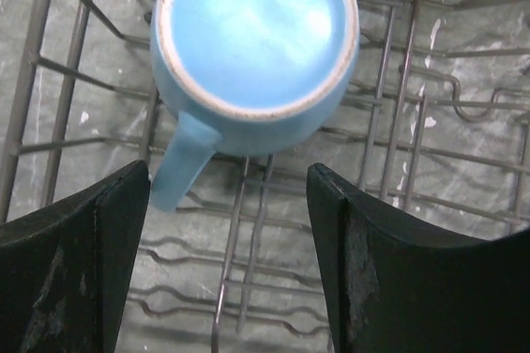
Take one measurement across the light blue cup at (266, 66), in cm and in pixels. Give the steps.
Physical span ≈ 5.9 cm
Opposite edges: (152, 66), (354, 66)
Apparent span = 354 − 152 = 202 px
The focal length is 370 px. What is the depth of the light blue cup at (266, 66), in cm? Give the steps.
Depth = focal length × physical span / apparent span = 370 × 5.9 / 202 = 10.8 cm
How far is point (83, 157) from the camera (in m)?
0.21
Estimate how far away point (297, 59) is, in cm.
10.4
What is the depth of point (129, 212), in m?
0.12
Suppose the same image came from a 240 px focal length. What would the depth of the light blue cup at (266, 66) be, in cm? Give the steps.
Depth = focal length × physical span / apparent span = 240 × 5.9 / 202 = 7.0 cm
